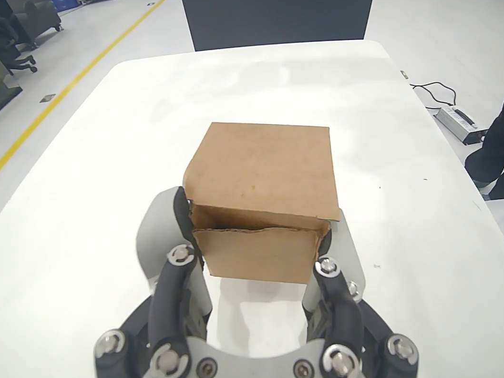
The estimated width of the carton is 7.1cm.
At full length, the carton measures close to 10.3cm.
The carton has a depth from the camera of 11.9cm.
